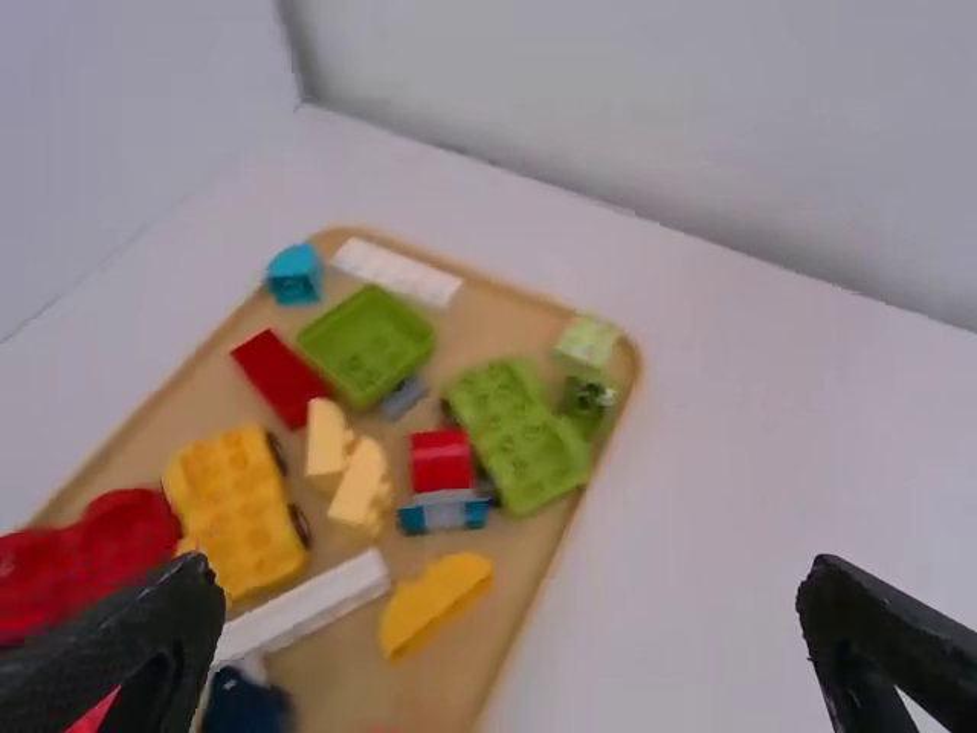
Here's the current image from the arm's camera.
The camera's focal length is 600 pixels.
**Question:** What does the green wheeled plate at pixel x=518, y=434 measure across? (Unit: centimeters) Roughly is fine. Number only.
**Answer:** 5

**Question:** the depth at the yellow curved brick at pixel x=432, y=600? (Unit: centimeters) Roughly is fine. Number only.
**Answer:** 28

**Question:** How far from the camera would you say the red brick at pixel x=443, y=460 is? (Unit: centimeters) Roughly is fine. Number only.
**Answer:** 33

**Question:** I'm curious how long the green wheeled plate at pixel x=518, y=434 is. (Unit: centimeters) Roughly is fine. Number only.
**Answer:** 9

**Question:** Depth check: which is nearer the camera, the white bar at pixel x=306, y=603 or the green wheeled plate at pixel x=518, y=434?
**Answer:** white bar

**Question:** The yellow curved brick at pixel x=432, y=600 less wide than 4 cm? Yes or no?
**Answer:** Yes

